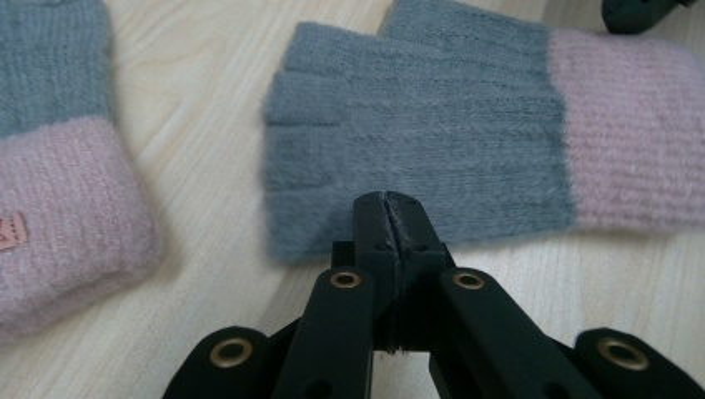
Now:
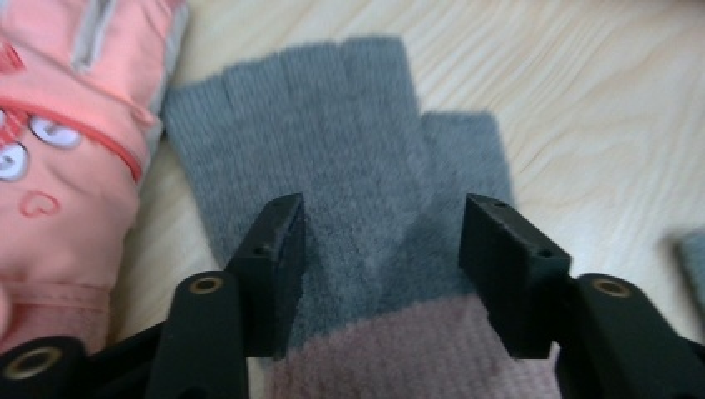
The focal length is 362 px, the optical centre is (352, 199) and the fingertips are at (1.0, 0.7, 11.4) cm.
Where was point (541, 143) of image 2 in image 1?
[162, 14]
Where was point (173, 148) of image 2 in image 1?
out of view
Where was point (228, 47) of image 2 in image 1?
out of view
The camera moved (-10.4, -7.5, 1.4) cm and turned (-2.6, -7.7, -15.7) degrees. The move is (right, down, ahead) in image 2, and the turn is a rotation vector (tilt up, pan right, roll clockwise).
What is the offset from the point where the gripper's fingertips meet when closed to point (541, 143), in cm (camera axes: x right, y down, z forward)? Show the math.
Match in image 1: (162, 14)
Lens distortion: small
With the camera's turn undone = (162, 14) rotated by (2.6, 7.7, 15.7) degrees = (272, -35)
Disparity in x = 272 − 541 = -269 px
Pixels from centre = 272 − 352 = -80 px
Depth = (focal length × move right − pixels from centre × move ahead) / disparity = (362 × (-10.4) − (-80) × 1.4) / (-269) = (-3764.8 − (-112)) / (-269) = -3652.8 / (-269) = 13.6 cm
Right of the camera = (x − centre x) × depth / focal length = (541 − 352) × 13.6 / 362 = 7.1 cm
Down from the camera = (y − centre y) × depth / focal length = (143 − 199) × 13.6 / 362 = -2.1 cm
From the fingertips = (right, down, depth) − fingertips = (7.1, -2.1, 13.6) − (1.0, 0.7, 11.4) = (6.1, -2.8, 2.2) cm
Would closing now pinch that exact spot? no
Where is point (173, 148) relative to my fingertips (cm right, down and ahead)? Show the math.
Match in image 1: out of view, so can't triangulate
Depth ≈ 13.0 cm
Right of the camera = (x − centre x) × depth / focal length = (173 − 352) × 13.0 / 362 = -6.4 cm
Down from the camera = (y − centre y) × depth / focal length = (148 − 199) × 13.0 / 362 = -1.8 cm
From the fingertips = (right, down, depth) − fingertips = (-6.4, -1.8, 13.0) − (1.0, 0.7, 11.4) = (-7.4, -2.5, 1.6) cm
Would closing now pinch that exact spot? no
